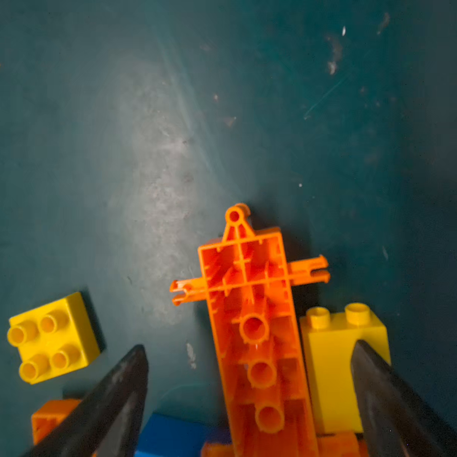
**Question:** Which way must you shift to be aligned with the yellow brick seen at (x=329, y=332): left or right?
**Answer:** right

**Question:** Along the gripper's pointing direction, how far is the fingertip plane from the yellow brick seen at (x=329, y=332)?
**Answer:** 0.8 cm

